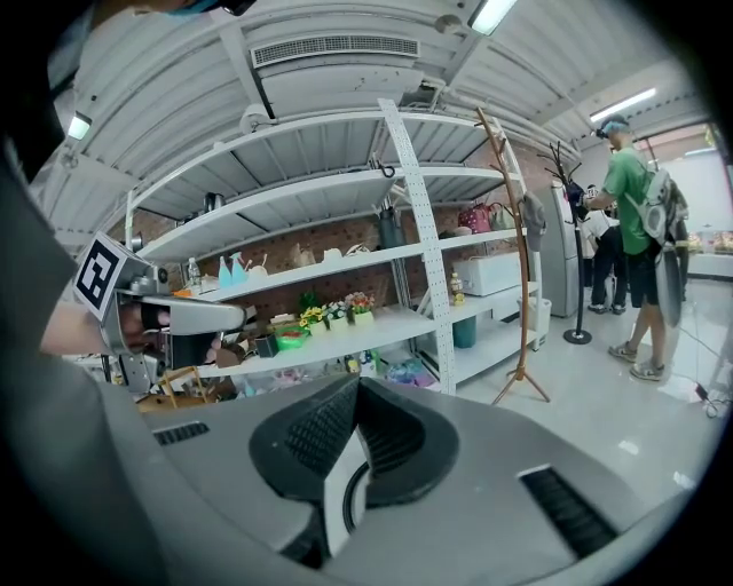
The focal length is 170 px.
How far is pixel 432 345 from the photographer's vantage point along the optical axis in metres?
1.288

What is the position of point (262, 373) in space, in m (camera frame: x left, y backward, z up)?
(0.920, -1.389, -0.739)

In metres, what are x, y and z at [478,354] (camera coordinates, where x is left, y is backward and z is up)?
(-0.864, -1.126, -0.456)

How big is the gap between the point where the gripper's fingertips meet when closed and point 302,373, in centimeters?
146.5

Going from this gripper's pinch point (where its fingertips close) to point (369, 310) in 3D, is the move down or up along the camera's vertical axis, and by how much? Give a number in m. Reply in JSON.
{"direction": "down", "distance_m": 0.059}

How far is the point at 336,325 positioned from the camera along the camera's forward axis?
108.8cm

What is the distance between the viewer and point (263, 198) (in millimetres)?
719

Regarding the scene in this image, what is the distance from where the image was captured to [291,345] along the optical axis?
924 mm

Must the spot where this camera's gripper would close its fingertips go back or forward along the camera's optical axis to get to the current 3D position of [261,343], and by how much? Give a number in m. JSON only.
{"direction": "forward", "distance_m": 0.723}

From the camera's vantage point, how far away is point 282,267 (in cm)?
139.6

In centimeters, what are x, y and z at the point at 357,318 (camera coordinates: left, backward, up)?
(3.3, -110.6, -16.2)

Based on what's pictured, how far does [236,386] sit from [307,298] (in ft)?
3.588

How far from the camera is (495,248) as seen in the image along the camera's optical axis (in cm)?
163.5

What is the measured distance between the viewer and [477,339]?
1321 mm

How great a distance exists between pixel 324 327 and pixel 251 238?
96.0cm

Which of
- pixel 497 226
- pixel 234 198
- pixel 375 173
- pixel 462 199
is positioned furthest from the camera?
pixel 462 199

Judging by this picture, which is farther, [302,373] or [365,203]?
[302,373]

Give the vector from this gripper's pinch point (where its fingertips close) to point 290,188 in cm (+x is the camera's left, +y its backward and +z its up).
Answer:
(34.3, -62.3, 56.3)

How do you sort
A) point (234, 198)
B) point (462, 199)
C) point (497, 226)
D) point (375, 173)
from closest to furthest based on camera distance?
point (375, 173) < point (497, 226) < point (234, 198) < point (462, 199)

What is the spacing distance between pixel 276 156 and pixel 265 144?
0.164m

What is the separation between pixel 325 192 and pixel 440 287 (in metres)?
0.808

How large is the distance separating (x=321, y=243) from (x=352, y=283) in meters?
0.430

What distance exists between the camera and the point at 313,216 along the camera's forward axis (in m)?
1.235

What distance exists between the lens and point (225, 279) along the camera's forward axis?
2.682 feet

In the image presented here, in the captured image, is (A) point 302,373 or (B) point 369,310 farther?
(A) point 302,373

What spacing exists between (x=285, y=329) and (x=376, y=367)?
73.0cm

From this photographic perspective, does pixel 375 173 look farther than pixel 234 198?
No
